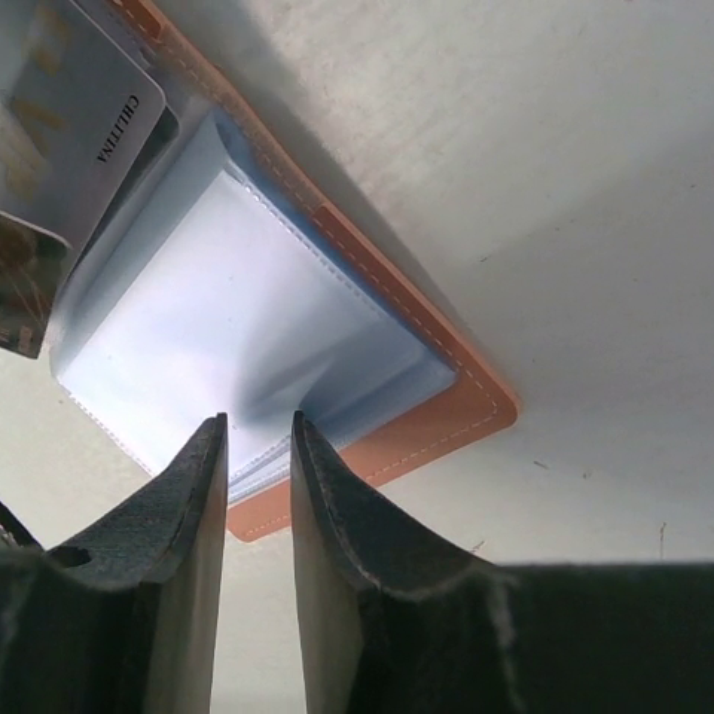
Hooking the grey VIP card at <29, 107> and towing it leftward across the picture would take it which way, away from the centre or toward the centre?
away from the centre
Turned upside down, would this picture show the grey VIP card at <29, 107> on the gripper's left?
no
